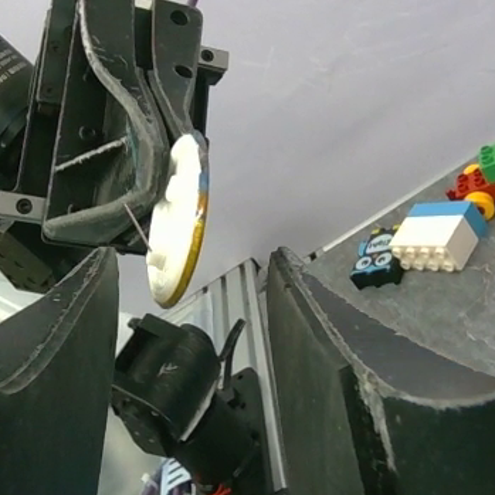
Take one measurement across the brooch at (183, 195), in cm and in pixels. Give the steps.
Physical size ≈ 4.2 cm
Opposite edges: (161, 306), (196, 133)
Size in the image = √((196 − 161)² + (306 − 133)²) = 177 px
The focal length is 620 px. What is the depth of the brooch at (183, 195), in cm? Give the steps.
Depth = focal length × physical size ÷ size in the image = 620 × 4.2 ÷ 177 = 14.7 cm
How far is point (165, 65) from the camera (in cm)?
22.5
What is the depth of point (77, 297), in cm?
10.8
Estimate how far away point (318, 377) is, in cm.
7.5
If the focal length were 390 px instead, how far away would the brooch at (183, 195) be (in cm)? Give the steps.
Depth = focal length × physical size ÷ size in the image = 390 × 4.2 ÷ 177 = 9.3 cm
